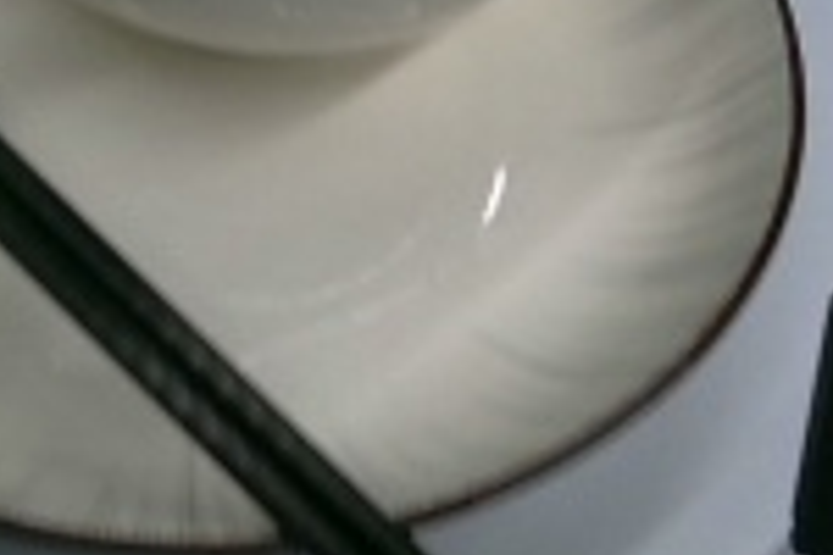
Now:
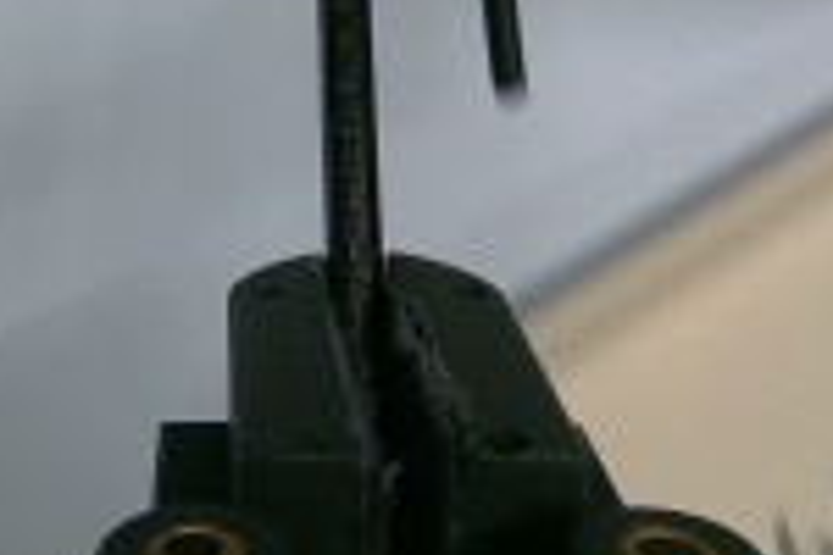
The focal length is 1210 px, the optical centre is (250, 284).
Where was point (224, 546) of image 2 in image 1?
on the gripper
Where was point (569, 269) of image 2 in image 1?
out of view
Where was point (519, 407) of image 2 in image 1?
on the gripper
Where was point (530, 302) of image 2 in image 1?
out of view
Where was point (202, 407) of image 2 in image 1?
out of view
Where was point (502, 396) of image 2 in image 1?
on the gripper
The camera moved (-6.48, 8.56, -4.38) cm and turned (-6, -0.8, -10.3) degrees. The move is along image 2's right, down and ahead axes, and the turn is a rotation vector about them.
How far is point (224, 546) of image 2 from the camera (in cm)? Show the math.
Match in image 1: it moves with the camera, so can't triangulate
Estimated depth ≈ 7.2 cm
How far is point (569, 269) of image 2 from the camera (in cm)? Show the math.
Match in image 1: out of view, so can't triangulate
Estimated depth ≈ 18.8 cm
